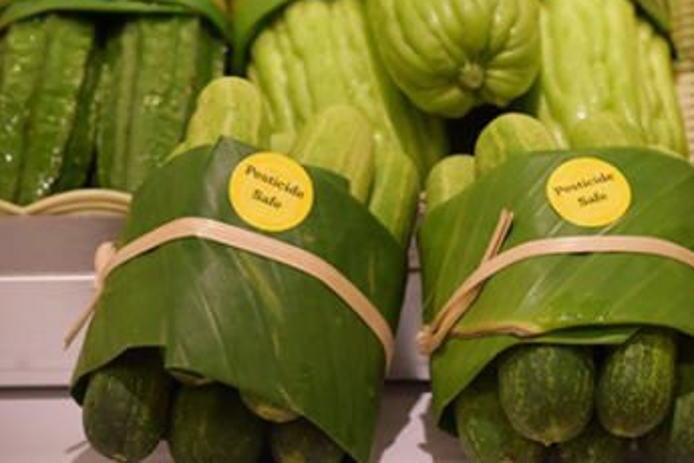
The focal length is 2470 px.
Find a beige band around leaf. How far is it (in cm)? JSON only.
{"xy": [240, 244], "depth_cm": 92.8}
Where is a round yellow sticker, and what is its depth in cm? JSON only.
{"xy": [270, 192], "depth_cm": 94.4}
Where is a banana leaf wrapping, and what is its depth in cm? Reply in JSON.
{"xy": [580, 276], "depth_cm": 92.7}
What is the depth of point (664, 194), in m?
0.959
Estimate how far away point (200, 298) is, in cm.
91.4
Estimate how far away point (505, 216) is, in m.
0.945
